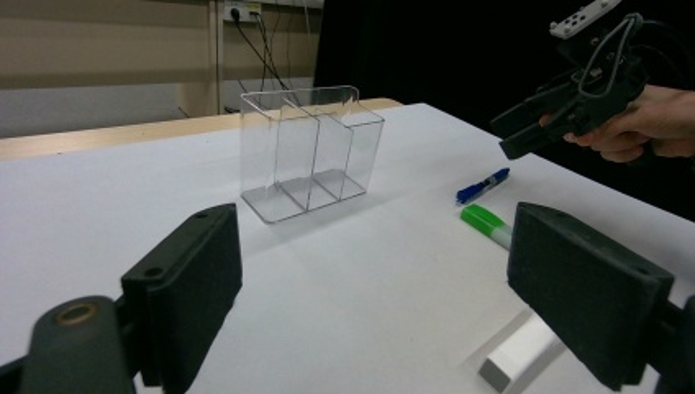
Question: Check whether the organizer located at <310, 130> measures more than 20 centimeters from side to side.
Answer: no

